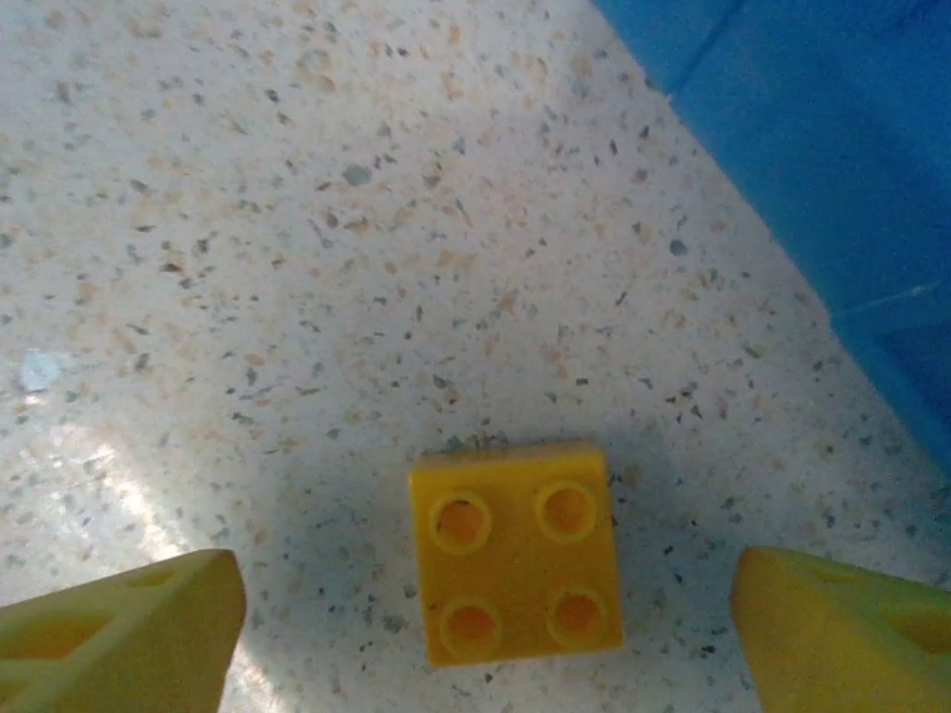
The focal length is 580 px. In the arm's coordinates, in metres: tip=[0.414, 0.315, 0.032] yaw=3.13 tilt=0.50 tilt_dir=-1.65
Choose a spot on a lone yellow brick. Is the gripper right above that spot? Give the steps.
Lone yellow brick: at (516, 550)
Going straight down, the gripper lands at: (486, 578)
Gap right in the image ≈ 0.005 m
Gap up in the image ≈ 0.005 m
Image right, in the arm's axes = (cos(yaw), sin(yaw)) = (cos(3.13), sin(3.13)) = (-1.000, 0.012)
Image up, in the arm's axes = (-sin(yaw), cos(yaw)) = (-0.012, -1.000)
Move = gap right · image right + gap up · image up = 0.005 · (-1.000, 0.012) + 0.005 · (-0.012, -1.000) = (-0.005, -0.005) m
Target = tip + move = (0.414, 0.315) + (-0.005, -0.005) = (0.409, 0.310) m
Distance to move = √((-0.005)² + (-0.005)²) = 0.007 m
Lined up (within 0.02 m)? 0.007 < 0.02, so yes
